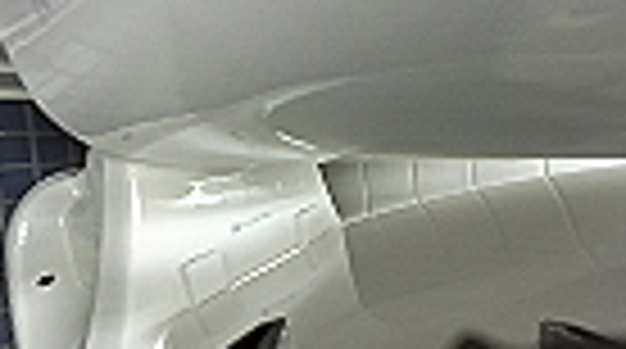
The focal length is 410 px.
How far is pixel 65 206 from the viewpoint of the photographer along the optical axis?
25.72 inches

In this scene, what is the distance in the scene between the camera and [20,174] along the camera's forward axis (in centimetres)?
65.2

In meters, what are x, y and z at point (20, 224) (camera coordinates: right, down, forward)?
(-0.435, 0.075, 0.620)

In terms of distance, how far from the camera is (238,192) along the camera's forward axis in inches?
17.31

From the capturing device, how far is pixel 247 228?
442 millimetres

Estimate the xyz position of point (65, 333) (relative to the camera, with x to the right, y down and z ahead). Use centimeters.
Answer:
(-37.1, 23.9, 62.1)

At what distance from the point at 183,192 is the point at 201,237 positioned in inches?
1.89

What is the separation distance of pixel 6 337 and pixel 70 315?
9.3 centimetres

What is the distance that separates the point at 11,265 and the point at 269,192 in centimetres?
43.5

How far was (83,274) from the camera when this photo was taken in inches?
25.14

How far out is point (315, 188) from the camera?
0.526m

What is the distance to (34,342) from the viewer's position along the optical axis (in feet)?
1.997

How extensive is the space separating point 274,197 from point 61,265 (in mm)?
391

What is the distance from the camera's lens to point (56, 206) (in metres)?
0.645

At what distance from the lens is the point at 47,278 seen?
630mm

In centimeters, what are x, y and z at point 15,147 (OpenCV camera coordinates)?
(-46.3, -4.2, 65.2)

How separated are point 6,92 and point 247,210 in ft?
1.542
